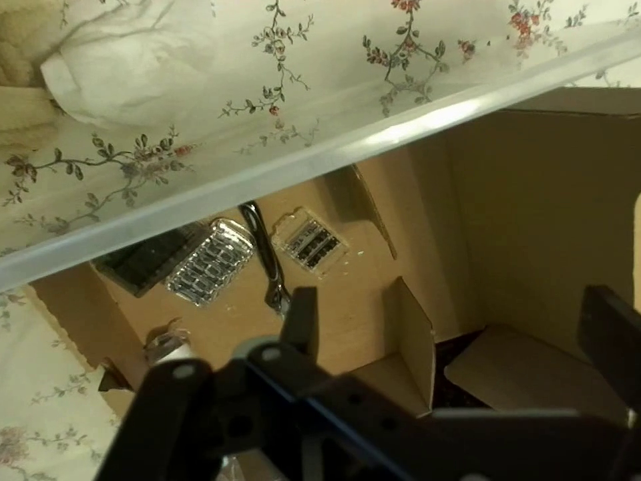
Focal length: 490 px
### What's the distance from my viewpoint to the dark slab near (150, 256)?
roughly 45.1 cm

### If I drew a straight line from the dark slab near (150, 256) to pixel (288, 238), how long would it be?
roughly 12.5 cm

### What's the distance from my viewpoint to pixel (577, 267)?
roughly 37.2 cm

